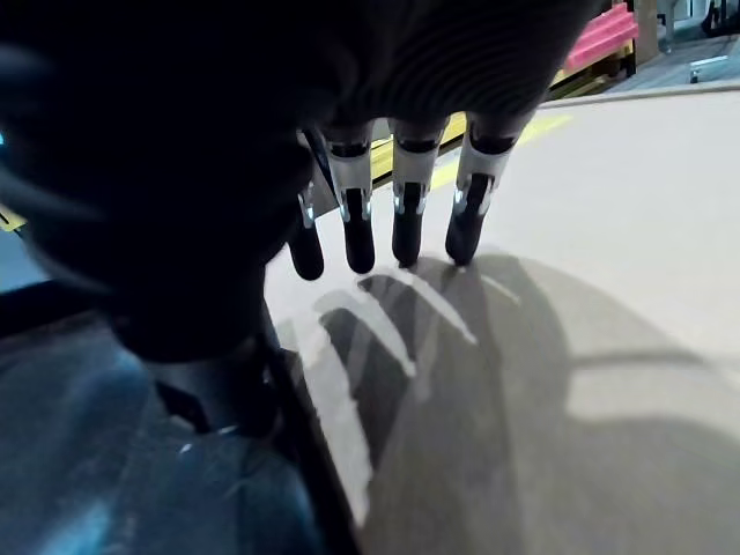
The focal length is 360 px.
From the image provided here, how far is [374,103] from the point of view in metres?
0.073

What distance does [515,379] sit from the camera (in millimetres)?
80

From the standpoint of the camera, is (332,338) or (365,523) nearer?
(365,523)

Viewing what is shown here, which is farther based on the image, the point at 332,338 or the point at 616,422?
the point at 332,338

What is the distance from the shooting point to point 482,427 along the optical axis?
74mm

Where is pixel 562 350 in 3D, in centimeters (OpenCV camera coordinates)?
(4.6, 1.2, 8.1)

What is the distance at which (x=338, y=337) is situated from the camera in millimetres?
117

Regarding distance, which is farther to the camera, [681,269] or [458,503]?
[681,269]

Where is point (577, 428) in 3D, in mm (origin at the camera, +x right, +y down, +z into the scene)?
(42, 25, 68)

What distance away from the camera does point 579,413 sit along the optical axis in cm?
7.0

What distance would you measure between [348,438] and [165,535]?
1.71 inches

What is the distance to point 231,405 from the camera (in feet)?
0.303

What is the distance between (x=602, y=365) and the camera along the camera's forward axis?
75mm

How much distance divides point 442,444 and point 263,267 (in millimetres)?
52

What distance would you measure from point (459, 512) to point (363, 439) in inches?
0.96

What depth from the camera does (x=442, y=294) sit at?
0.117 m
